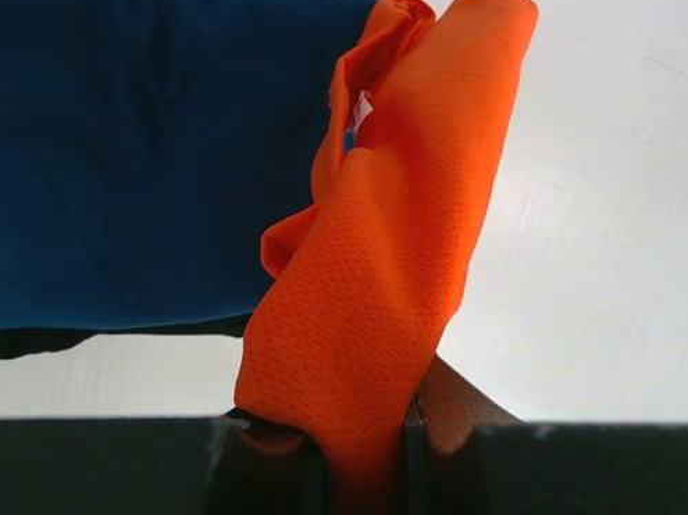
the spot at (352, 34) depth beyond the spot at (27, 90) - 0.033 m
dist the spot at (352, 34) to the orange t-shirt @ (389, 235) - 0.183 m
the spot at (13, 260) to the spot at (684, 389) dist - 0.603 m
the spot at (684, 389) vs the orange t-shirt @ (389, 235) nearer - the orange t-shirt @ (389, 235)
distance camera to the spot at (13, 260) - 0.255 m
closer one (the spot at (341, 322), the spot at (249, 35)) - the spot at (341, 322)
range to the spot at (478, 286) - 0.420 m
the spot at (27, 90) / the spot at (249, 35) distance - 0.091 m
